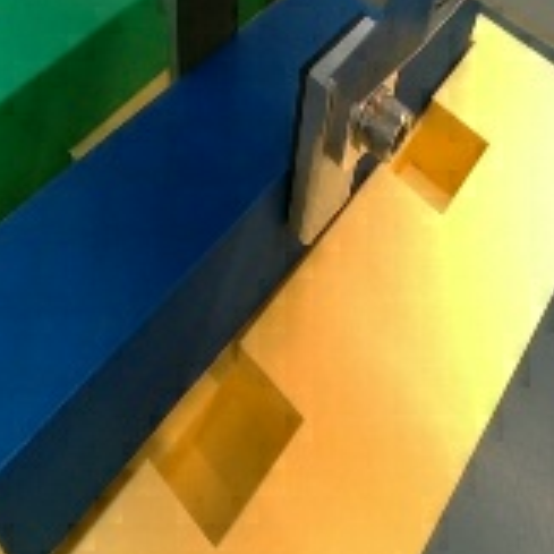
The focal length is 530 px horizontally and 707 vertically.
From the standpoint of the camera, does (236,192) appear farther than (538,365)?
No

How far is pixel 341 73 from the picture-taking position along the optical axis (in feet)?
0.35

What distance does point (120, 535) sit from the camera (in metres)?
0.12

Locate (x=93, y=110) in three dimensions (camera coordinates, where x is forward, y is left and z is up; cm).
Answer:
(16.1, 5.8, 3.9)

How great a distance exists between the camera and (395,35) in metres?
0.11

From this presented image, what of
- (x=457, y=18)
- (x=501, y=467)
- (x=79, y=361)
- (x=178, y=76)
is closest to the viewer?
(x=79, y=361)

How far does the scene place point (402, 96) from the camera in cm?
16.8

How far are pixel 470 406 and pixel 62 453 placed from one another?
0.336 ft

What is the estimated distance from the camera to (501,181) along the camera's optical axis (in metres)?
0.18

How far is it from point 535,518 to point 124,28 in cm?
18.2

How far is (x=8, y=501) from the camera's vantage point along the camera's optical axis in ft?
0.30

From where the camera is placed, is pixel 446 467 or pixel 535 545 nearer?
pixel 446 467

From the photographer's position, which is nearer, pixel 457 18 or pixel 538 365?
pixel 457 18

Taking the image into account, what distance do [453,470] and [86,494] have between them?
0.09 m

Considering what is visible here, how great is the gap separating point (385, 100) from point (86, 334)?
7.0 centimetres

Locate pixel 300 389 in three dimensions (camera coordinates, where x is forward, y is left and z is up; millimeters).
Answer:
(141, -6, -22)

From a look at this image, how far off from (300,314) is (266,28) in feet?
0.20

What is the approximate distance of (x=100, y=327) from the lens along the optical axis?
0.333 ft

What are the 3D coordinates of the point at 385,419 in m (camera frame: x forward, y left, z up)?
(0.141, -0.027, -0.027)

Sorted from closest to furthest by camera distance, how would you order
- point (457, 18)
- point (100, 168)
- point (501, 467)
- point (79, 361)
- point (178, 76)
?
1. point (79, 361)
2. point (100, 168)
3. point (178, 76)
4. point (457, 18)
5. point (501, 467)

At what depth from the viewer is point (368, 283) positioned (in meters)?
0.16

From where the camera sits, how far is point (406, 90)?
16.9cm
